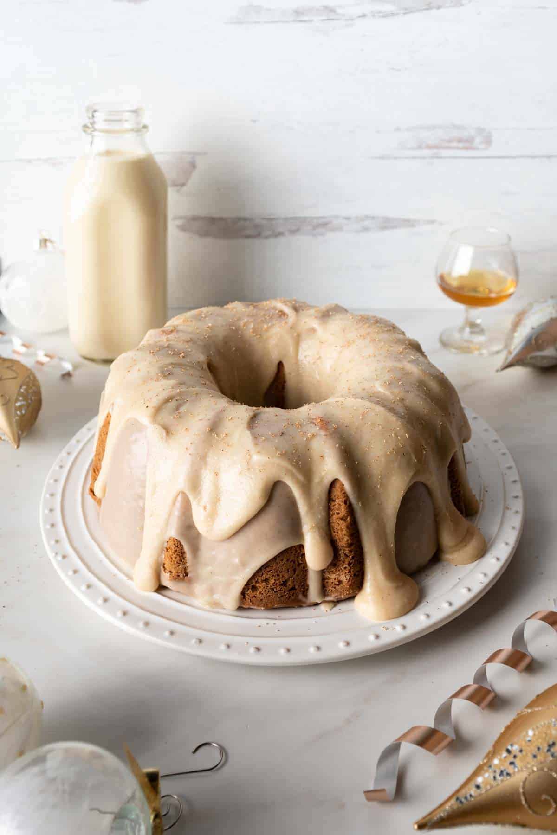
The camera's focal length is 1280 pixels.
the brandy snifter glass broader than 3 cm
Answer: Yes
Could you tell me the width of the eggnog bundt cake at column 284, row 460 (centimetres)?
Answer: 23.4 cm
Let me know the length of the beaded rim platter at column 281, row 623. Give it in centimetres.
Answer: 27.6 cm
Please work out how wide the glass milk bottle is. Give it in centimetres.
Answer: 8.0 cm
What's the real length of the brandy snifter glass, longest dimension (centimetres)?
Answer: 10.6 cm
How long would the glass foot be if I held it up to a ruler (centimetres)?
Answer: 5.7 cm
